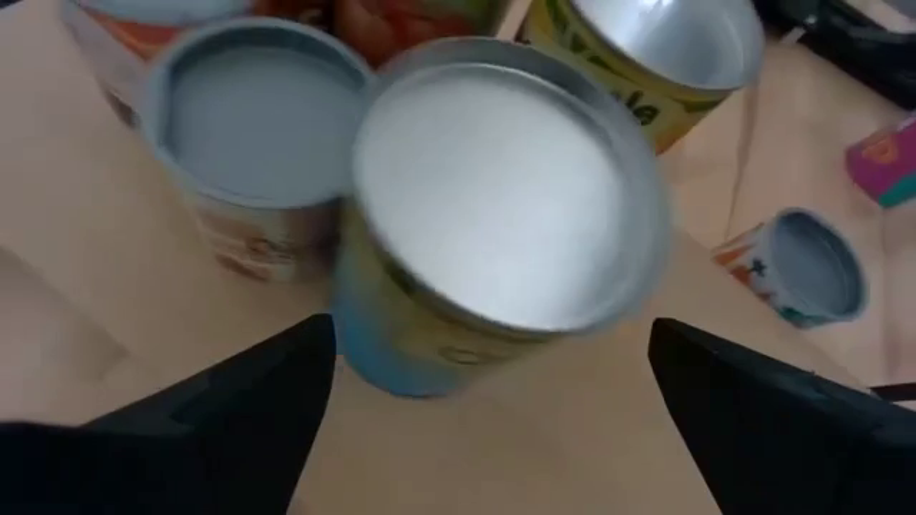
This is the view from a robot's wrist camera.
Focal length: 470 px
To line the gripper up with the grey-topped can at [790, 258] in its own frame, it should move 16.4 cm right and 2.5 cm down.
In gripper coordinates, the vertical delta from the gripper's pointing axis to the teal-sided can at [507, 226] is 3.3 cm up.
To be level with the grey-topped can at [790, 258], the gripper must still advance 13.3 cm.
